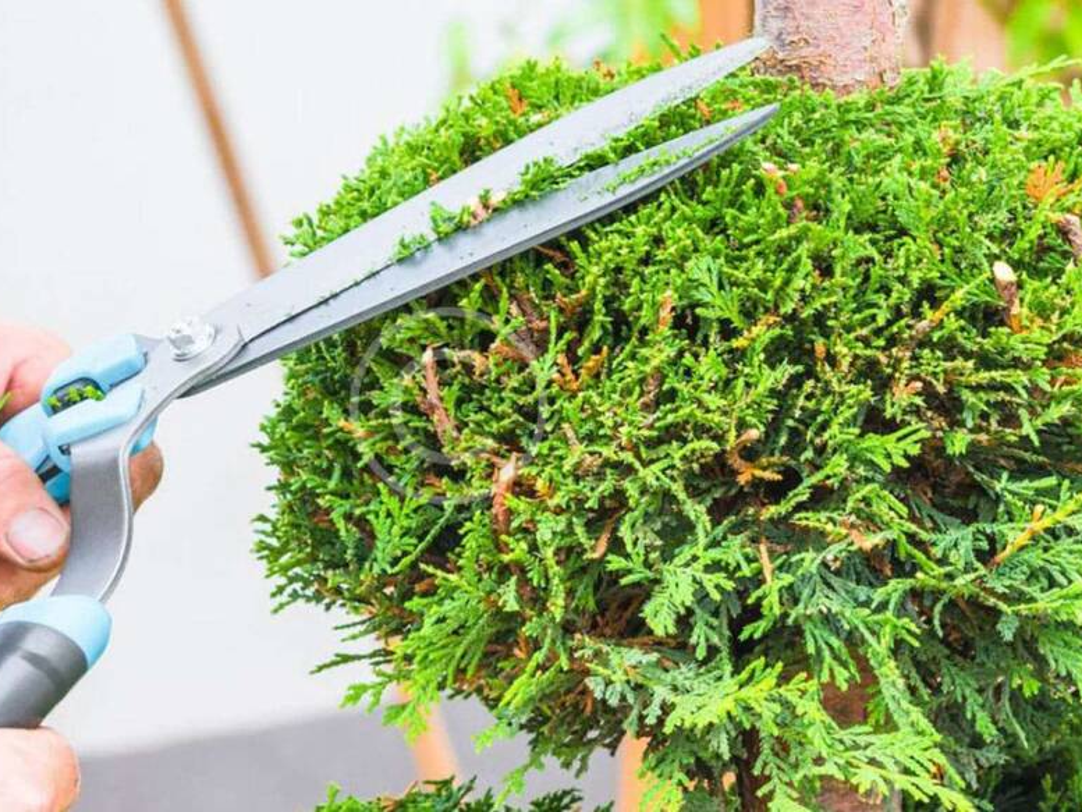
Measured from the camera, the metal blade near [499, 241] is 0.756 m away.
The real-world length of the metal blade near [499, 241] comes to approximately 0.230 m.
